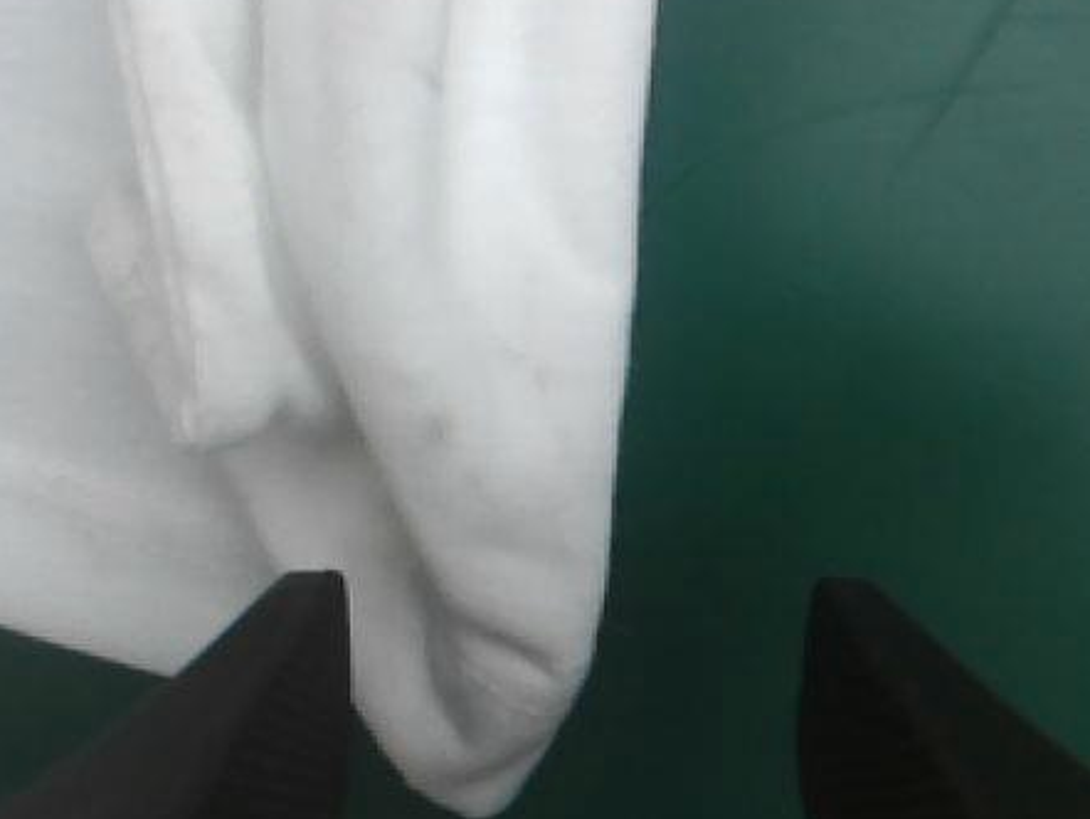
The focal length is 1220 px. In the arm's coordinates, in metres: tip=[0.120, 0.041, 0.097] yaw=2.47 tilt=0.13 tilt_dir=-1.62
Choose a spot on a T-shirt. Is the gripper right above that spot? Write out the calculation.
T-shirt: at (442, 428)
Where the gripper would land: (576, 653)
Offset right in the image ≈ -0.013 m
Offset up in the image ≈ 0.024 m
Image right, in the arm's axes = (cos(yaw), sin(yaw)) = (cos(2.47), sin(2.47)) = (-0.783, 0.622)
Image up, in the arm's axes = (-sin(yaw), cos(yaw)) = (-0.622, -0.783)
Move = offset right × image right + offset up × image up = -0.013 × (-0.783, 0.622) + 0.024 × (-0.622, -0.783) = (-0.005, -0.027) m
Goal = tip + move = (0.120, 0.041) + (-0.005, -0.027) = (0.115, 0.014) m
Distance to move = √((-0.005)² + (-0.027)²) = 0.027 m
Lined up (within 0.02 m)? 0.027 ≥ 0.02, so no
